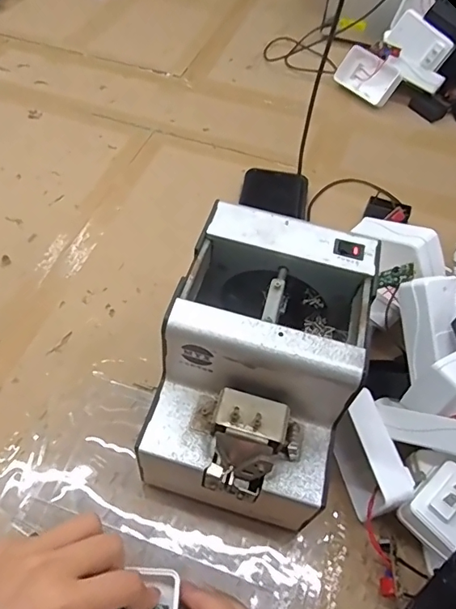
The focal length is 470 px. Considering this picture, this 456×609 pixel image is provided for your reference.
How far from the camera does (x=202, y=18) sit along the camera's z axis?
833mm

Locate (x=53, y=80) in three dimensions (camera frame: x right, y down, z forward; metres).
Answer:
(-0.263, -0.338, 0.691)

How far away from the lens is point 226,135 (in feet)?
2.065

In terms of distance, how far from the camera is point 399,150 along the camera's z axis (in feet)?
2.133

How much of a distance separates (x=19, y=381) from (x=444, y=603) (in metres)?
0.347

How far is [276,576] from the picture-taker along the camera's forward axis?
13.36 inches

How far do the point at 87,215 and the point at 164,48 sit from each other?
39.4 centimetres

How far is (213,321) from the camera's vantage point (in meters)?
0.288

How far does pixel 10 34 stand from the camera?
749 millimetres

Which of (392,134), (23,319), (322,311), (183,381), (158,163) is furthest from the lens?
(392,134)

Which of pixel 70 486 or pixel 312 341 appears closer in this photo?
pixel 312 341

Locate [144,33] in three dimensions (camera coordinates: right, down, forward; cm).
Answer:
(-14.2, -45.8, 77.6)

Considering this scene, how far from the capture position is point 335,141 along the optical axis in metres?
0.637

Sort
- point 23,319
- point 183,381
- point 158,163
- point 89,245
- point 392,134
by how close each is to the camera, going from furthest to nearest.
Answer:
point 392,134 → point 158,163 → point 89,245 → point 23,319 → point 183,381

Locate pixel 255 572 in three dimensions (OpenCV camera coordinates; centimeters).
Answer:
(2.0, 19.2, 33.9)

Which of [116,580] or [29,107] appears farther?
[29,107]

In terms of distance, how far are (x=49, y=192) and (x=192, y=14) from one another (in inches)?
20.52

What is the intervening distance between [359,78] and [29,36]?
1.786ft

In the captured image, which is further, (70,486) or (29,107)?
(29,107)

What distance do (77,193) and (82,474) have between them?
0.324 meters

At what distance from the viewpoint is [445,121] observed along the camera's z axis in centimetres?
69.7

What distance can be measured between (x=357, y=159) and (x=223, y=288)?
35.9 centimetres

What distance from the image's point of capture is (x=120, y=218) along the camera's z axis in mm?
528
